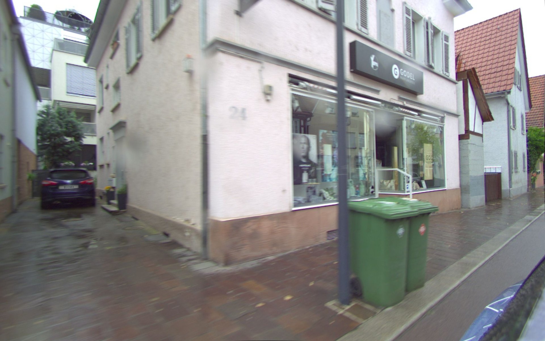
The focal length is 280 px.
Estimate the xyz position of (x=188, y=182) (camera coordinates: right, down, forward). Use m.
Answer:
(-1.55, 0.28, 5.43)

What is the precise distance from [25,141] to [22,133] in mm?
1384

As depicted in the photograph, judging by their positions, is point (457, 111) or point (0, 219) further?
point (457, 111)

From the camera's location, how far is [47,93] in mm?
22873

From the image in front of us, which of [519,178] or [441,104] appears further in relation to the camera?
[519,178]

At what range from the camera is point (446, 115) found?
9.95m

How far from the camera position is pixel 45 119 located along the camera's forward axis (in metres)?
18.1

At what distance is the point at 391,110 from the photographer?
24.8 ft

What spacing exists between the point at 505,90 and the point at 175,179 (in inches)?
701

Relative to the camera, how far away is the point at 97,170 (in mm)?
14960

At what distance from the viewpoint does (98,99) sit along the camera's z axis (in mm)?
14505

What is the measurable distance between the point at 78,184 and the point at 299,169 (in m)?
9.16

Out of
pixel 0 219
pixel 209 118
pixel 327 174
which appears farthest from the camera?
pixel 0 219

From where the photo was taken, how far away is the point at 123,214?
917 centimetres

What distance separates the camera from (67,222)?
25.4 feet

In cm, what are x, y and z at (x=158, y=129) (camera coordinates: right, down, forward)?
(-267, -88, 684)

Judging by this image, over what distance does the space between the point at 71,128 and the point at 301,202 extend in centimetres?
2048

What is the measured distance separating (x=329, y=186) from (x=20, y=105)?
12.8 meters

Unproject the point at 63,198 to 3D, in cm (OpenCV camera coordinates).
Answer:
(-758, 112, 1039)

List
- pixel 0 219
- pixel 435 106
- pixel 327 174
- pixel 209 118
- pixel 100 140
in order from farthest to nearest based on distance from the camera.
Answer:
pixel 100 140
pixel 435 106
pixel 0 219
pixel 327 174
pixel 209 118

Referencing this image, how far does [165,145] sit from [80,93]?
20.2 m

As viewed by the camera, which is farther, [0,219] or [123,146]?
[123,146]

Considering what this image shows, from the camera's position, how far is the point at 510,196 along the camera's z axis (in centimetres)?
1530
